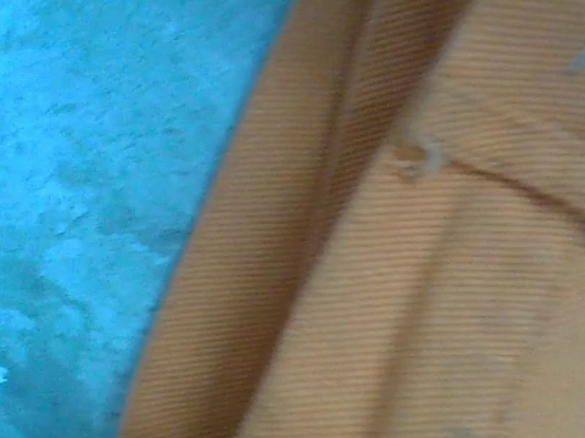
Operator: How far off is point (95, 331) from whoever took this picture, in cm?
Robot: 11.1
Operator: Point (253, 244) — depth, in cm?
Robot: 11.6
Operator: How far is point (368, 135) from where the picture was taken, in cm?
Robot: 11.4
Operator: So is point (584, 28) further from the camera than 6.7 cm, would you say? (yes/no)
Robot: yes
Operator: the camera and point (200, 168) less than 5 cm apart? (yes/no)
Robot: no
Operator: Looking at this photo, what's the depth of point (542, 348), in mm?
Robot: 122
